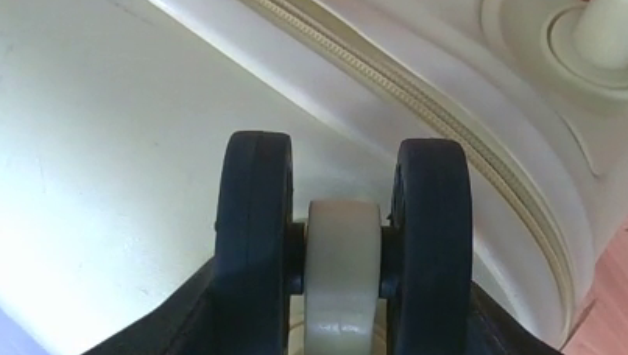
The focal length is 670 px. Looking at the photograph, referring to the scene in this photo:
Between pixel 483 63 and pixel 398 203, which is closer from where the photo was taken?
pixel 398 203

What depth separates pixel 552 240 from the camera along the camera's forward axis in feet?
0.648

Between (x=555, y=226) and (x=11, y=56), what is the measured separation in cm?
17.6

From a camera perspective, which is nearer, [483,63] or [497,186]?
[497,186]

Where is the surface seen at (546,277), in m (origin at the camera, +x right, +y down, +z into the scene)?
(0.069, 0.030, 0.194)

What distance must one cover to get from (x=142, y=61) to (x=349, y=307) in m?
0.122

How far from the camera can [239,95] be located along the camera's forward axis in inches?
8.04

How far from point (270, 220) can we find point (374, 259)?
2.1 cm

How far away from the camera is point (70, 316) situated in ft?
0.641

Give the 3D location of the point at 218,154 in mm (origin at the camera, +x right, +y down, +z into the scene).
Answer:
(-27, -6, 196)

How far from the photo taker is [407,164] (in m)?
0.126

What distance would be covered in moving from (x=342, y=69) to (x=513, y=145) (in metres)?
0.057

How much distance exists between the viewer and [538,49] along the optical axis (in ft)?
0.770

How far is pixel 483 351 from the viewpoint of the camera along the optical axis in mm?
101

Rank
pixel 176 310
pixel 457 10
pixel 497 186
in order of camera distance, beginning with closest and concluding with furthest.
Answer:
pixel 176 310 < pixel 497 186 < pixel 457 10

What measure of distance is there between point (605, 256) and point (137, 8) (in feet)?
1.052

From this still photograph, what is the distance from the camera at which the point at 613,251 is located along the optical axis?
0.402 metres

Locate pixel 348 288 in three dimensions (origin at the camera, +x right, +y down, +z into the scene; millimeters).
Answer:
(7, 21, 125)

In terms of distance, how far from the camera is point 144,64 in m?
0.212

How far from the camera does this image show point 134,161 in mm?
198

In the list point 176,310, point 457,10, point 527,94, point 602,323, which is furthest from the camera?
point 602,323

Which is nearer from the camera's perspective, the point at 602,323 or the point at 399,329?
the point at 399,329

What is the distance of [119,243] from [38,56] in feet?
0.226
